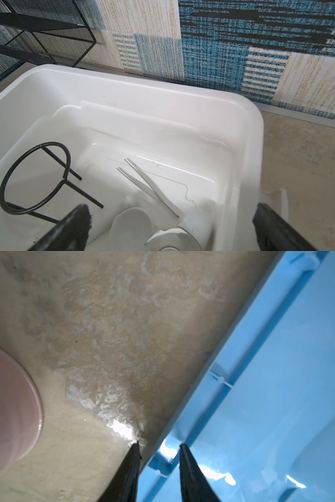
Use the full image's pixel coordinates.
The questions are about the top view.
How far is the white dish at (130, 233) displaced vertically from the end effector's aim, in the end effector frame?
Down by 6.6 inches

From the jaws, how far left or right is the thin tweezers at (149, 189)?
Left by 1.4 inches

In this picture, how far from the camera is the thin tweezers at (149, 189)?
~12.2 inches

Does the white dish at (130, 233) sit on the left-hand side of the gripper in this picture? True or false?
True

